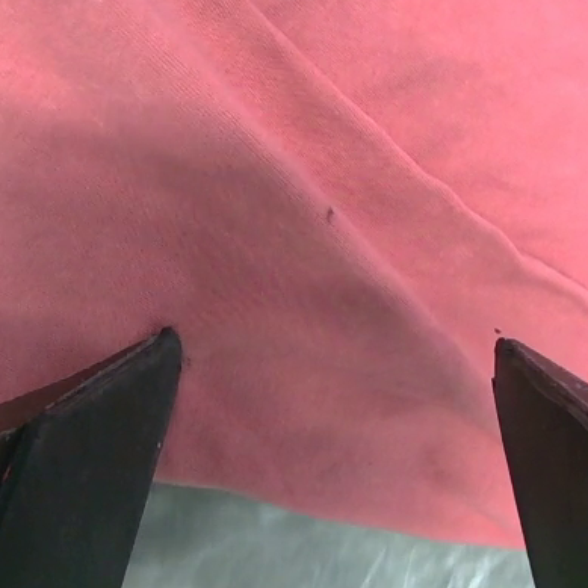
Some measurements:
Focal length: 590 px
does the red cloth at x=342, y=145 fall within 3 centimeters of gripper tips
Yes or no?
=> no
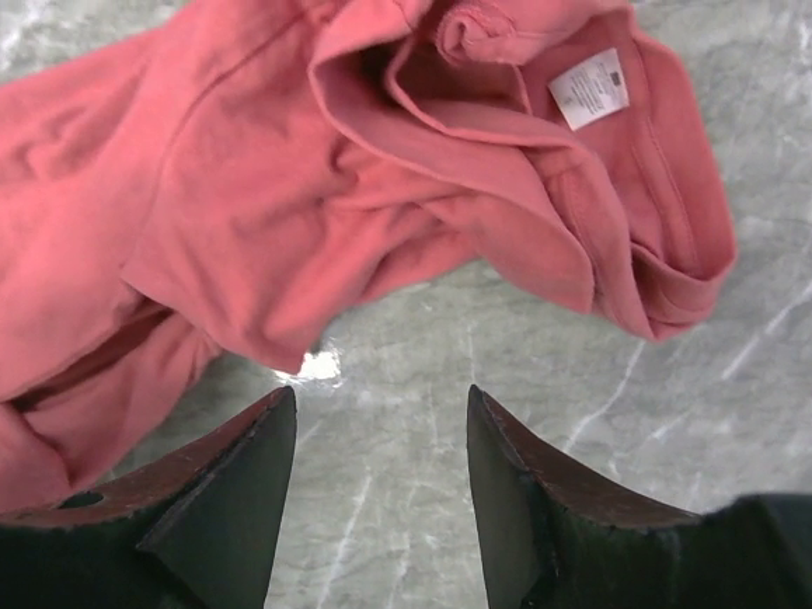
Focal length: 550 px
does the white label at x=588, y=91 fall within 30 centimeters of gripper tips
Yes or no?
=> yes
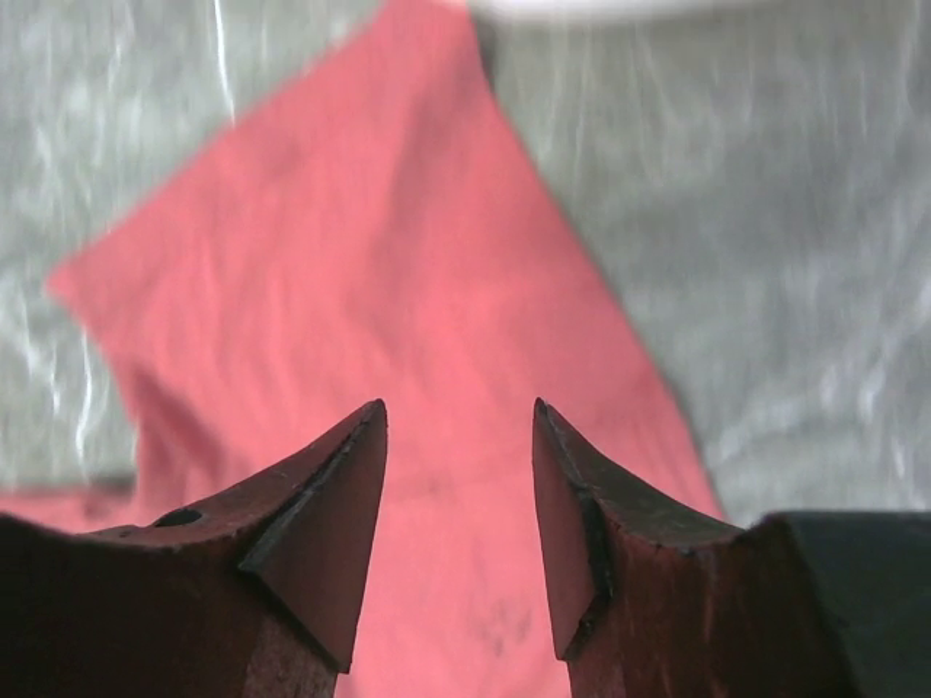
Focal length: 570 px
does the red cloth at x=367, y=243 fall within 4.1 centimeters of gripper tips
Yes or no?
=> no
